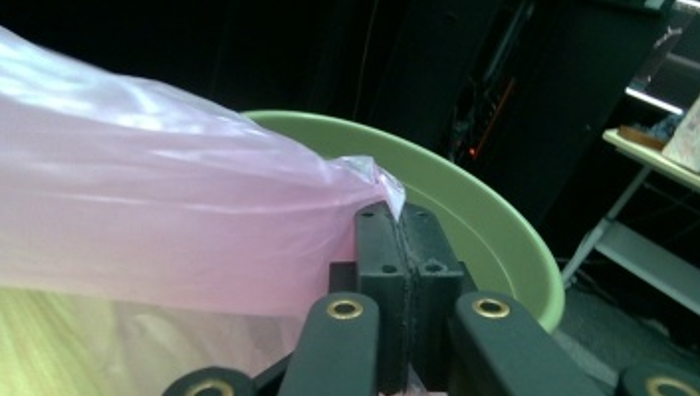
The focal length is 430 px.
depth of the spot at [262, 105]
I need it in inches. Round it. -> Maybe 64 inches.
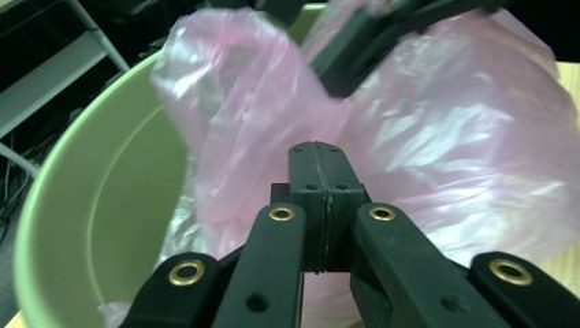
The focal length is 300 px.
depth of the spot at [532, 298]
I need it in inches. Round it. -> Maybe 2 inches.
